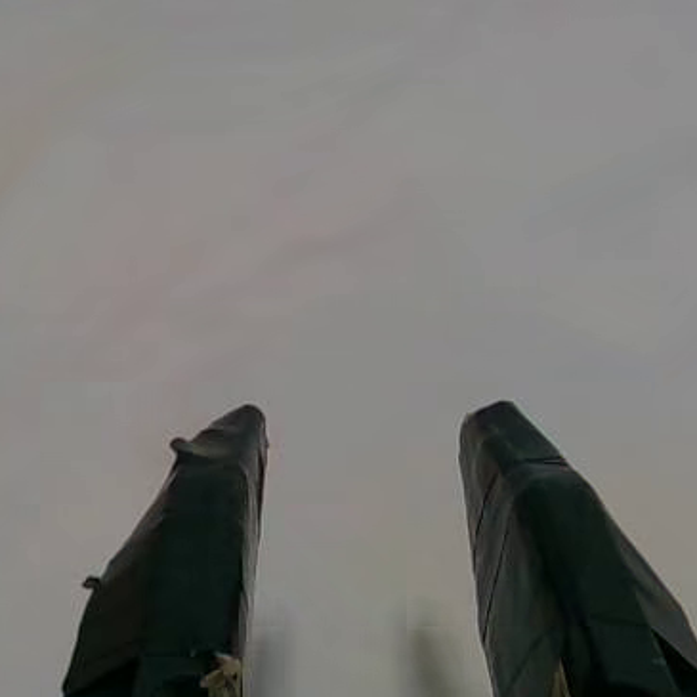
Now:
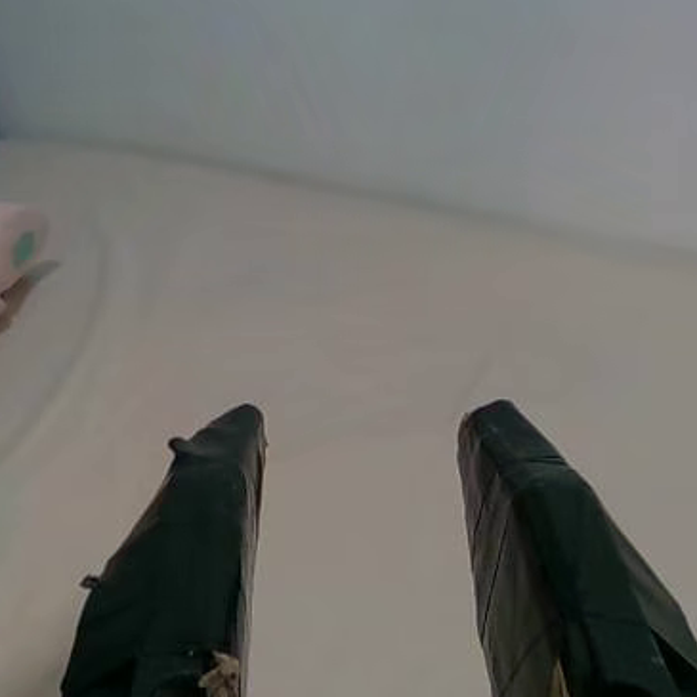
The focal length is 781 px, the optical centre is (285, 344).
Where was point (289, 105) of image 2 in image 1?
out of view
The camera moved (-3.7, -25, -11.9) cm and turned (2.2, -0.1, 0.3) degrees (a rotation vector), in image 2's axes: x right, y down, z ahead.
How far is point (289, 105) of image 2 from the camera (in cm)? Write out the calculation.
In image 1: out of view, so can't triangulate
Depth by eye ≈ 94.5 cm
